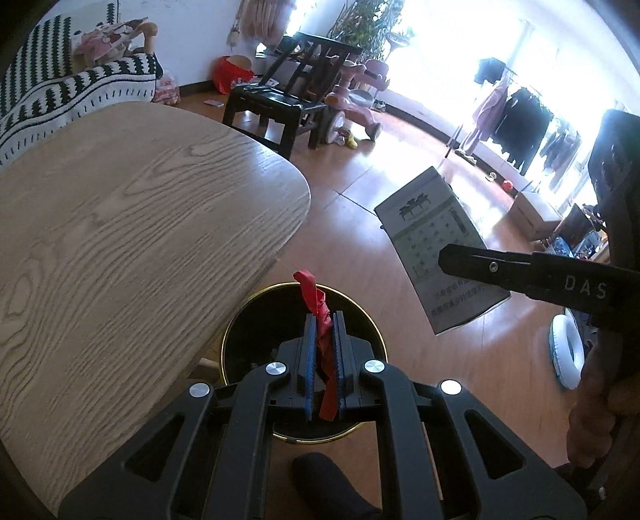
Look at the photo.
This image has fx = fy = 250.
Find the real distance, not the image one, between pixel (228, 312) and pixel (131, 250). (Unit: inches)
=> 3.5 inches.
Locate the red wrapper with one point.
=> (320, 320)
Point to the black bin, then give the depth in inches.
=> (236, 332), 13.3 inches
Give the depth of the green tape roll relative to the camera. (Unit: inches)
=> Can't see any green tape roll.
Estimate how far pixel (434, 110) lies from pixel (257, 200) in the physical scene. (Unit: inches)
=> 125.2 inches.
